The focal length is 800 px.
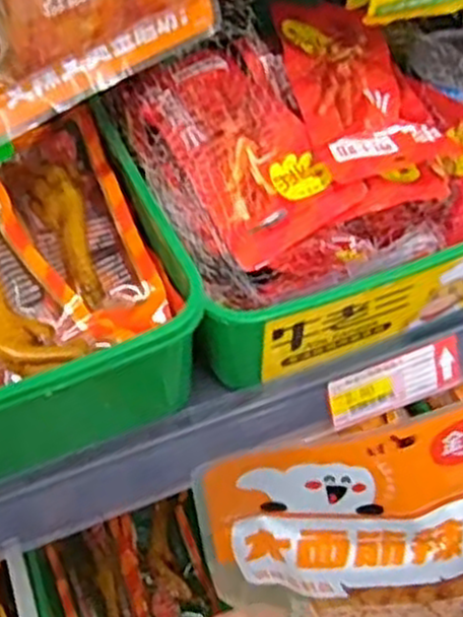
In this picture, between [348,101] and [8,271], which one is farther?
[348,101]

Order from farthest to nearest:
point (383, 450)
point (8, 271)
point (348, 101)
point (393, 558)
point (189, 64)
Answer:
point (189, 64) → point (348, 101) → point (8, 271) → point (393, 558) → point (383, 450)

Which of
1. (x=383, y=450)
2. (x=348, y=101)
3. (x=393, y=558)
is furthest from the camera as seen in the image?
(x=348, y=101)

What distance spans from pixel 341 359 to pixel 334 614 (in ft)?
0.484

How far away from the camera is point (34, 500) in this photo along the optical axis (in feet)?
1.499

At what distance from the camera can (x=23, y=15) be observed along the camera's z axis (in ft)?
1.090

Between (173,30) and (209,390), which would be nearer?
(173,30)

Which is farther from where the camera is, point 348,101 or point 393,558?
point 348,101

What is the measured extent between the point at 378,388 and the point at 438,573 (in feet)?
0.485

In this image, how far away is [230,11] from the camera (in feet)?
1.530

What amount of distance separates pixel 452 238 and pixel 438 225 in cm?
1.2

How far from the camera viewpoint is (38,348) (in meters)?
0.406

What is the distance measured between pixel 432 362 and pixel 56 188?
264 millimetres

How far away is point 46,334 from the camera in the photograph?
16.34 inches

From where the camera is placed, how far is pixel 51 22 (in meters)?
0.344

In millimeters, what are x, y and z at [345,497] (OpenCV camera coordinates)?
(51, 85, 358)

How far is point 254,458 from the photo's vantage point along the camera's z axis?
33.9cm

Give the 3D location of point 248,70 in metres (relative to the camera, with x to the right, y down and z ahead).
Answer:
(0.011, -0.161, 0.533)

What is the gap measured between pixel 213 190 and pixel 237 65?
12.5 cm

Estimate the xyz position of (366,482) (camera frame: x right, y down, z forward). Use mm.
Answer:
(59, 76, 350)

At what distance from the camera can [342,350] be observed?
480 millimetres

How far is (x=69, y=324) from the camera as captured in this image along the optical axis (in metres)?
0.418

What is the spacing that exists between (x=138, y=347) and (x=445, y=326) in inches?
8.54
